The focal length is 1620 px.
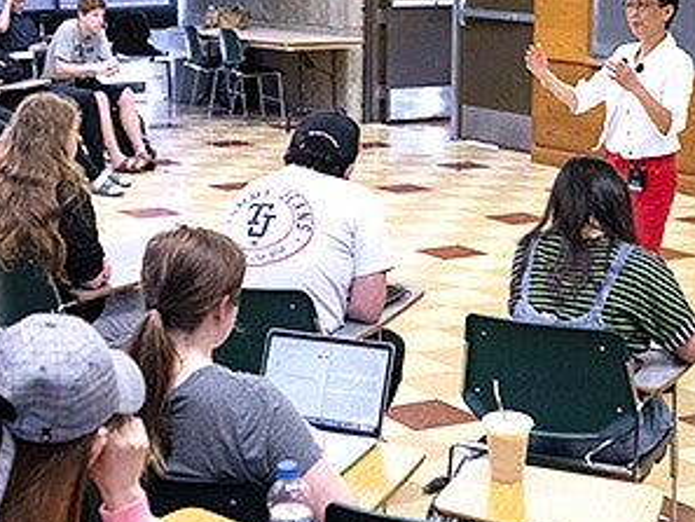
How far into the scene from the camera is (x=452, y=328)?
7127 millimetres

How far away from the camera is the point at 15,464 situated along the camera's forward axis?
6.69 ft

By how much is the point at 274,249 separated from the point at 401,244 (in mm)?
4275

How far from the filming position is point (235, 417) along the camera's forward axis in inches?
118

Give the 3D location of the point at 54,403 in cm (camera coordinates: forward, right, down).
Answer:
(202, -37, 18)

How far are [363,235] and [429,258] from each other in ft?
12.6

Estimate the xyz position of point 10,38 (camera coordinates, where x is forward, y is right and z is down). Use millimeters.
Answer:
(12923, -2734, -1802)

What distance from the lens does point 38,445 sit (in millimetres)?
2047

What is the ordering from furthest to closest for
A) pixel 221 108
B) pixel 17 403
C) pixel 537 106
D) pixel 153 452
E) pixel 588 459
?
1. pixel 221 108
2. pixel 537 106
3. pixel 588 459
4. pixel 153 452
5. pixel 17 403

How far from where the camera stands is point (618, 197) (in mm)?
4233

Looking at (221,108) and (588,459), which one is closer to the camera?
(588,459)

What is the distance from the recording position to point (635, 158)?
256 inches

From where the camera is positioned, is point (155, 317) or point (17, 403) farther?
point (155, 317)

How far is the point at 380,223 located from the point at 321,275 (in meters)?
0.27

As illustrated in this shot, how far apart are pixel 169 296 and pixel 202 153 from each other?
9430mm

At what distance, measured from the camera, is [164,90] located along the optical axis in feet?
53.4

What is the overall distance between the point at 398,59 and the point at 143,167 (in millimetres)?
3190

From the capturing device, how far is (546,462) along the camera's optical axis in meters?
4.21

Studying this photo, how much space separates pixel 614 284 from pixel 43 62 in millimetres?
8641

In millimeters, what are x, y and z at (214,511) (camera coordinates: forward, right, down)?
(3050, -251, 468)

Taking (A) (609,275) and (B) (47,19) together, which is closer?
(A) (609,275)

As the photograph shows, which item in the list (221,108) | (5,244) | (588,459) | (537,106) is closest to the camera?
(588,459)

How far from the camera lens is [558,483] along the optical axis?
3.33 m
